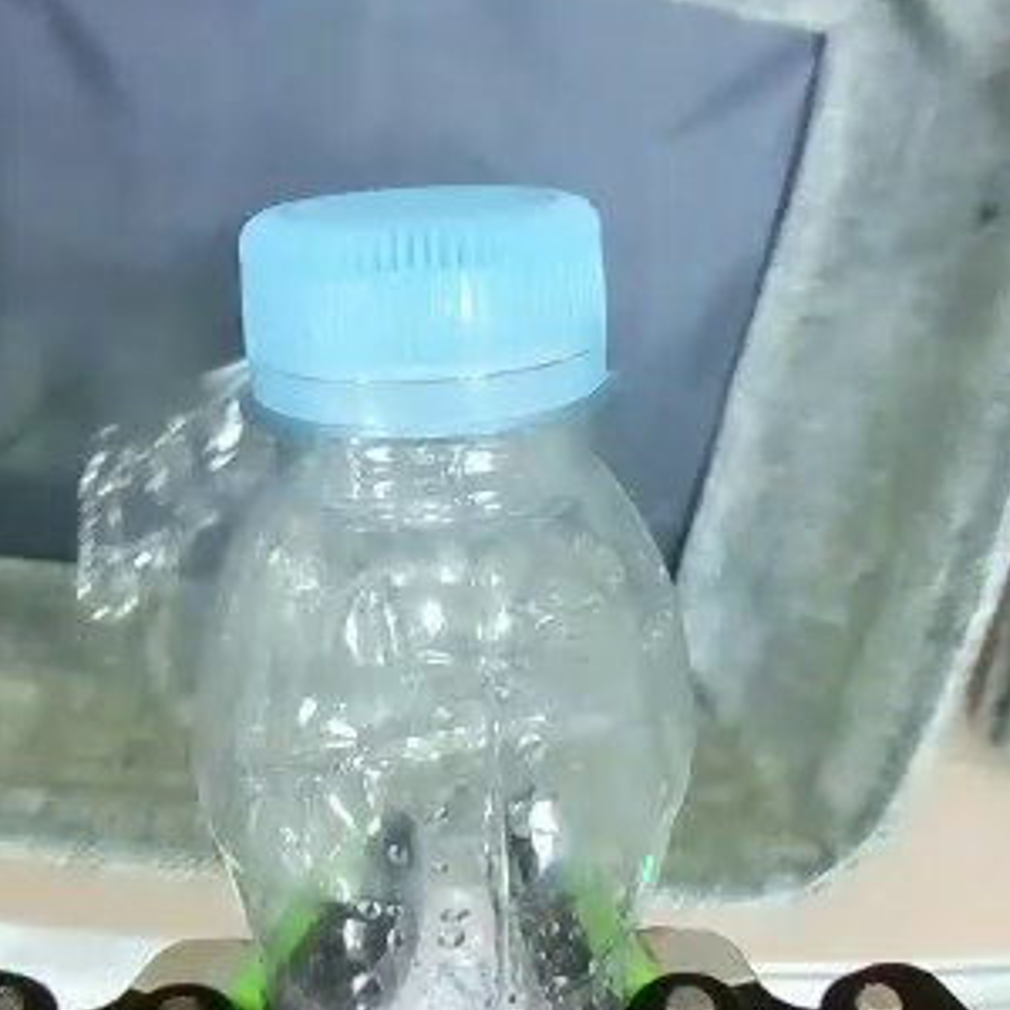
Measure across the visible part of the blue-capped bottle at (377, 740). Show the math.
Physical size ≈ 4.7 cm
Edges: (192, 751), (692, 723)
Size in pixels = √((692 - 192)² + (751 - 723)²) = 501 px
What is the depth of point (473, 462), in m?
0.098
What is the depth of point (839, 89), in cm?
25.9
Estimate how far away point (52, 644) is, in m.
0.302
